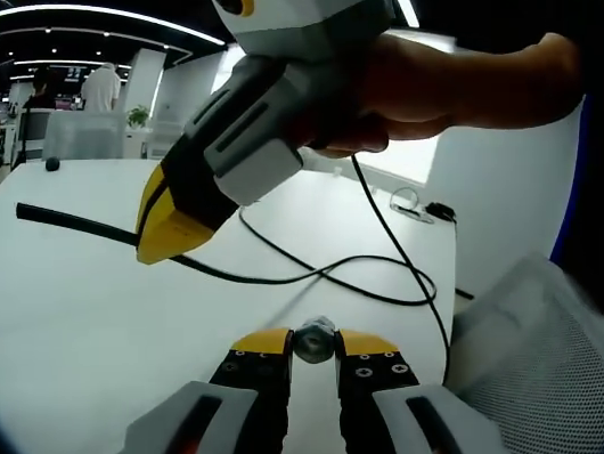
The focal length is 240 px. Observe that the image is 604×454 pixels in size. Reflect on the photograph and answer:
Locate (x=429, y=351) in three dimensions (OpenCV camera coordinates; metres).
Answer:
(0.156, 0.157, 0.241)

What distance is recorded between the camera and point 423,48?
8.7cm

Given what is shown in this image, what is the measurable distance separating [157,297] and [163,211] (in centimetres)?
18.7

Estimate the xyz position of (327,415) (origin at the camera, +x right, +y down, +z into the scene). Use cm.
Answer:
(1.9, 15.2, 15.0)

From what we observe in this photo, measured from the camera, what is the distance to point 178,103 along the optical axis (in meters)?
5.20

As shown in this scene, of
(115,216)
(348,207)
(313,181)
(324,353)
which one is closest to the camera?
(324,353)

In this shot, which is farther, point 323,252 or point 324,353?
point 323,252

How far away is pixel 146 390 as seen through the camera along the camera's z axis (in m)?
0.12

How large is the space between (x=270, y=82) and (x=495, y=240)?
103.70 inches

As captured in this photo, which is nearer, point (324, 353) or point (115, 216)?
point (324, 353)

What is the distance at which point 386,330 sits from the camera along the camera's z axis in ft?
0.90

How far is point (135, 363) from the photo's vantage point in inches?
5.54

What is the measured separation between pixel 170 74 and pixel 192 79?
166.5 cm

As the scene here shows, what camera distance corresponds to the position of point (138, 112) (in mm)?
2771

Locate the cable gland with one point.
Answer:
[313, 340]

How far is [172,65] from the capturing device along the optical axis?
5.21 metres

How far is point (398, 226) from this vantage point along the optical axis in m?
0.85

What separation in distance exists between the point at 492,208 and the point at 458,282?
2.831 ft
